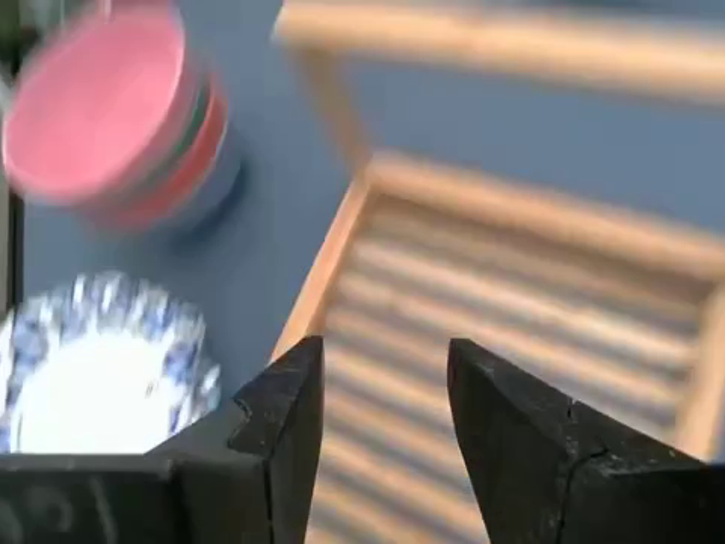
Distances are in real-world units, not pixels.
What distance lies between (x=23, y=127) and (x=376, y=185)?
0.26m

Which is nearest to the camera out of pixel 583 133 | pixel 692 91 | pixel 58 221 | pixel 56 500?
pixel 56 500

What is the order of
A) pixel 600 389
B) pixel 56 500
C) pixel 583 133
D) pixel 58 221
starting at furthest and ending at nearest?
pixel 58 221 > pixel 583 133 > pixel 600 389 > pixel 56 500

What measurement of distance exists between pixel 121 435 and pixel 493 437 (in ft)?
1.08

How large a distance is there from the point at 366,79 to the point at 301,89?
0.06 m

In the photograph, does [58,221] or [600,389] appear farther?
[58,221]

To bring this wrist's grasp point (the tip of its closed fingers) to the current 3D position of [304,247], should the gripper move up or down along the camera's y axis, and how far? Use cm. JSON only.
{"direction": "up", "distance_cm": 3.8}

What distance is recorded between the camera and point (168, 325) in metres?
0.34

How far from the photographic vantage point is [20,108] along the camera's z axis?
34.7cm

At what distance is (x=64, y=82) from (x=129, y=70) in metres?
0.05

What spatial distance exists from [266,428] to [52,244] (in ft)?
1.51

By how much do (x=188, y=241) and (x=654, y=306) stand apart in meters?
0.34

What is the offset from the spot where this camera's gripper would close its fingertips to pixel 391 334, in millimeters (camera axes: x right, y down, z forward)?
(14, 23, 217)

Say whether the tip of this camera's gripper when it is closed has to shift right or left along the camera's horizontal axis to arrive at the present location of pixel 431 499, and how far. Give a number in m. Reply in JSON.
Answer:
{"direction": "right", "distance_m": 0.035}

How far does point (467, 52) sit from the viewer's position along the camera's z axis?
20.3 cm

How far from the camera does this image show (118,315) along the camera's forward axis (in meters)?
0.34

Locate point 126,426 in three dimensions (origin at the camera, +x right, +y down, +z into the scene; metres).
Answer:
(-0.167, 0.110, 0.335)

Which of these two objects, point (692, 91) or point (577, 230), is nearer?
point (692, 91)

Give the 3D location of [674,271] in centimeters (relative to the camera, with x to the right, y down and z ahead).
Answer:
(18.5, 0.0, 29.9)

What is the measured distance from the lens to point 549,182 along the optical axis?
1.138 feet

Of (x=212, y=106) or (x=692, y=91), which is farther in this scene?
(x=212, y=106)

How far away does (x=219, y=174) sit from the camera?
1.150 feet

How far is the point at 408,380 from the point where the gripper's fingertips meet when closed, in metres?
0.21

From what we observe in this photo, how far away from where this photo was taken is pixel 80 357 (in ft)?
1.14

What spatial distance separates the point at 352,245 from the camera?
350 millimetres

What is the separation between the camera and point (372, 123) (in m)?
0.40

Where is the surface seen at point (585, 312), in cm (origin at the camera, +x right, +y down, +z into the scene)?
(13.7, 2.5, 30.8)
